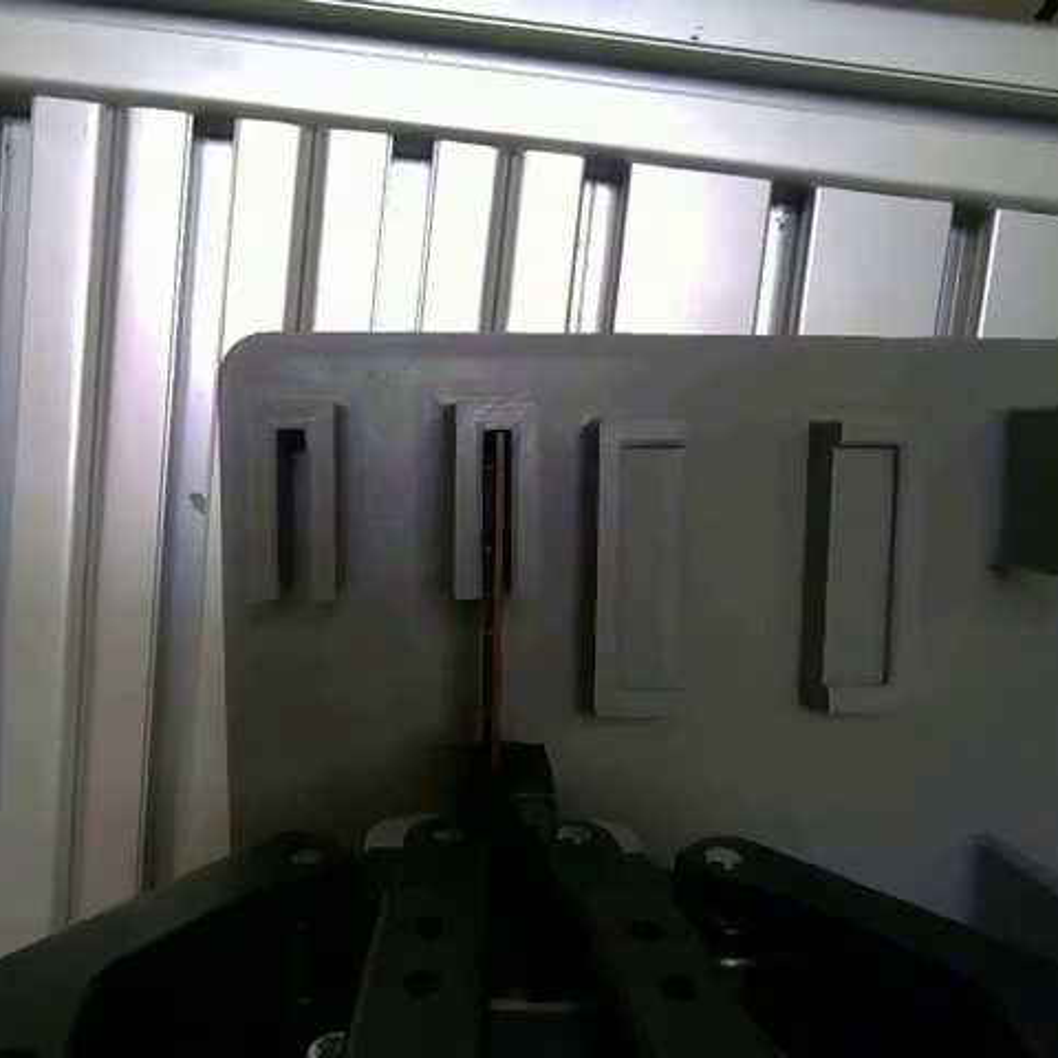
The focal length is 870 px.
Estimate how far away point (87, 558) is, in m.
0.179
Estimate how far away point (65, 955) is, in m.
0.087
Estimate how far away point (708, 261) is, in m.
0.179
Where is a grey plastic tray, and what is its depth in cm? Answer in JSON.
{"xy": [893, 710], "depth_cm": 18.2}
